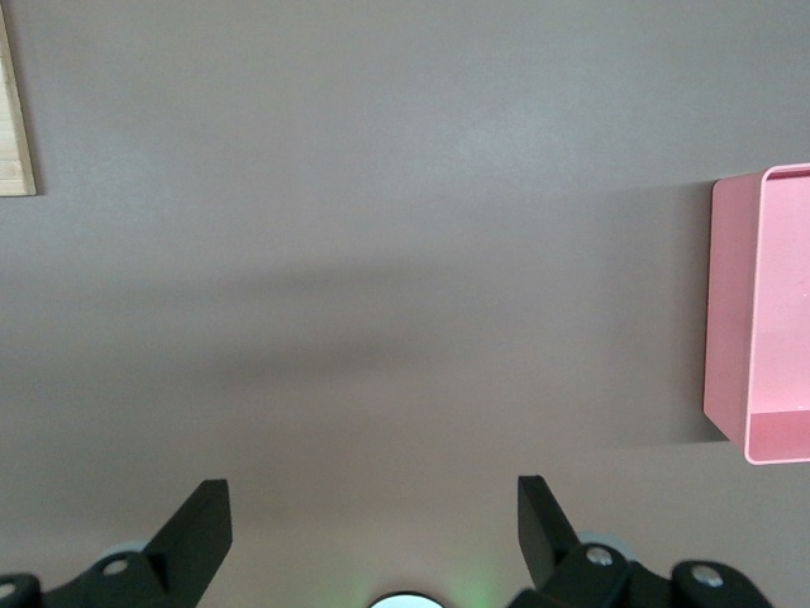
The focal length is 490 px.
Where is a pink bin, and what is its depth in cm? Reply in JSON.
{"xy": [743, 348], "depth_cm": 52.4}
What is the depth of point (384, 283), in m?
0.61
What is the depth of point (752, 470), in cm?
64.7
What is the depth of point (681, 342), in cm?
61.2
